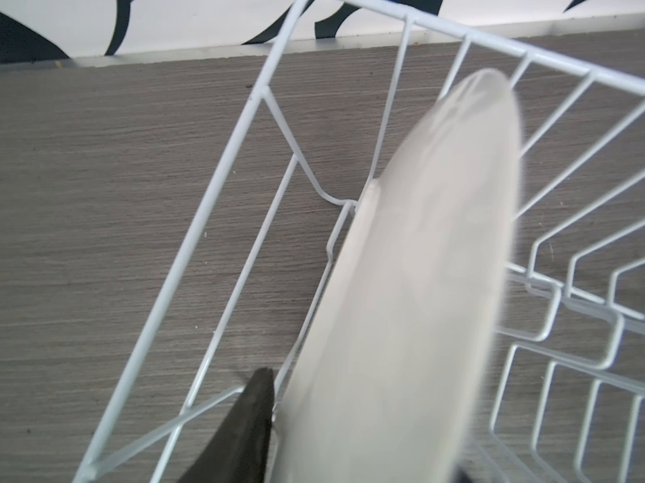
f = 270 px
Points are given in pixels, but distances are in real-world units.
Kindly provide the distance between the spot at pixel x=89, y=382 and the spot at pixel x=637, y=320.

I get 0.40 m.

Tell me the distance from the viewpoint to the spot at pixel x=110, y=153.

0.24 m from the camera.

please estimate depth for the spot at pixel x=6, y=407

Depth: 0.20 m.

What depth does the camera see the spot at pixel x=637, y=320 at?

0.20 m or so.

